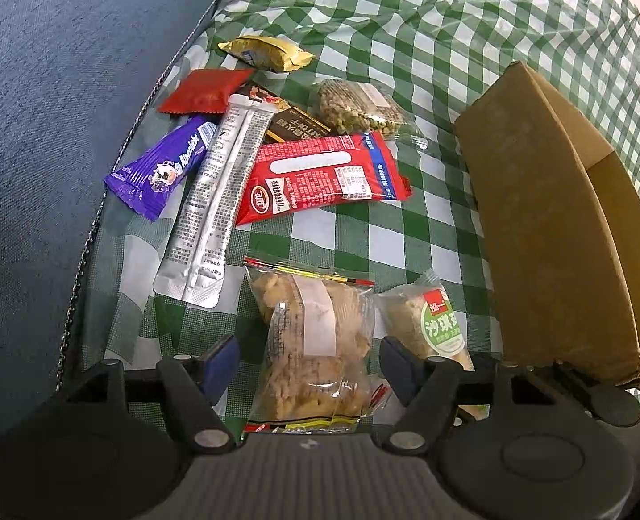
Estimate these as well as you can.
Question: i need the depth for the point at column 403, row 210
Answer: 27.7 centimetres or so.

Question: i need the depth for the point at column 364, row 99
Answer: 26.8 centimetres or so.

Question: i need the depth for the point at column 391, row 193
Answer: 24.1 centimetres or so.

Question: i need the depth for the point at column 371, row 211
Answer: 26.2 centimetres or so.

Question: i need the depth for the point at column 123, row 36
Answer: 11.3 centimetres or so.

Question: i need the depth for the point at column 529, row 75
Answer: 25.5 centimetres or so.

